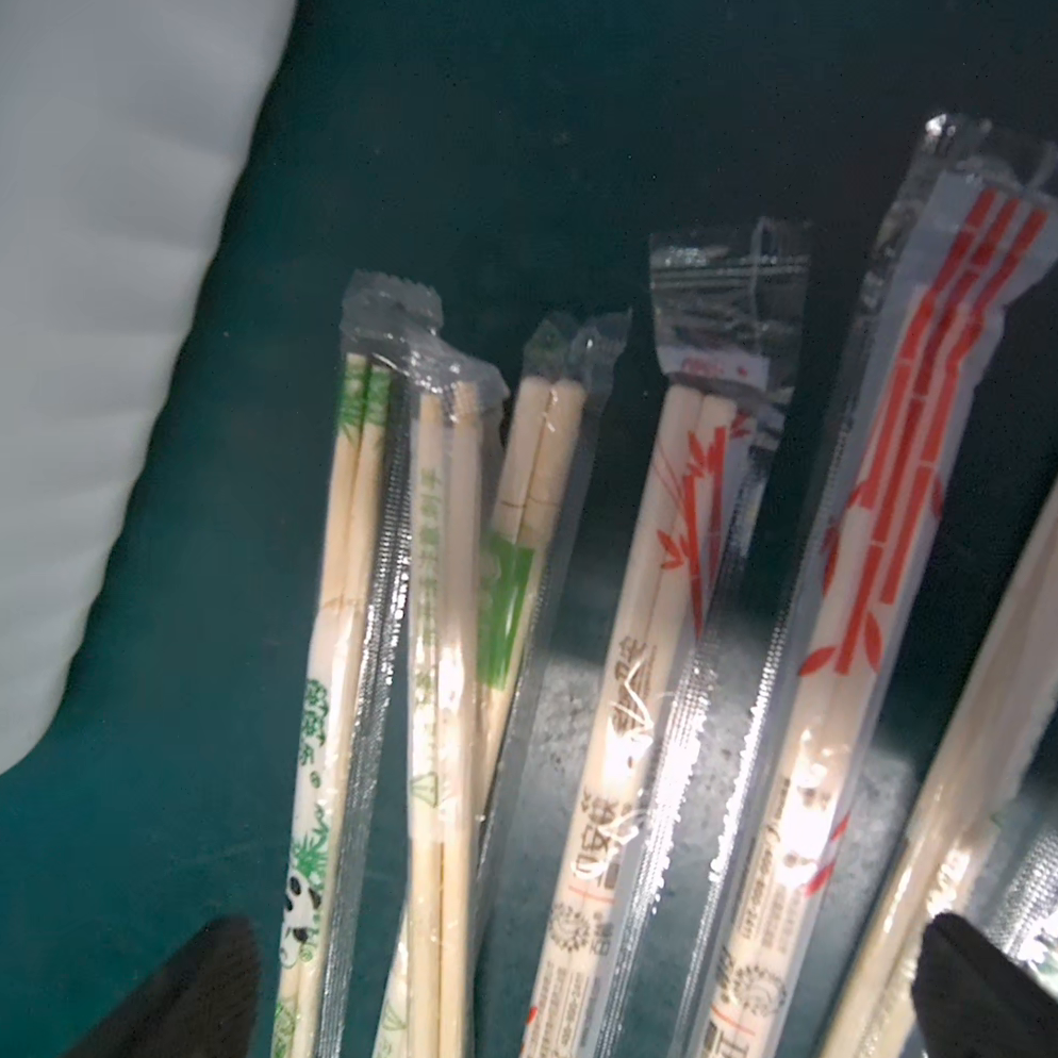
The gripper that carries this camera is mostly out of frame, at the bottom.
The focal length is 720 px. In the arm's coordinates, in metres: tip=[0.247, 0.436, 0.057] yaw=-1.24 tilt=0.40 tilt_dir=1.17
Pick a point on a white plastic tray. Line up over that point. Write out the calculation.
White plastic tray: at (56, 91)
Going straight down, the gripper lands at: (639, 819)
Offset right in the image ~ -0.068 m
Offset up in the image ~ 0.106 m
Image right, in the arm's axes = (cos(yaw), sin(yaw)) = (cos(-1.24), sin(-1.24)) = (0.325, -0.946)
Image up, in the arm's axes = (-sin(yaw), cos(yaw)) = (0.946, 0.325)
Move = offset right * image right + offset up * image up = -0.068 * (0.325, -0.946) + 0.106 * (0.946, 0.325) = (0.078, 0.099) m
Goal = tip + move = (0.247, 0.436) + (0.078, 0.099) = (0.325, 0.535) m
Distance to move = sqrt(0.078**2 + 0.099**2) = 0.126 m
Lined up before the move (within 0.02 m)? 0.126 >= 0.02, so no
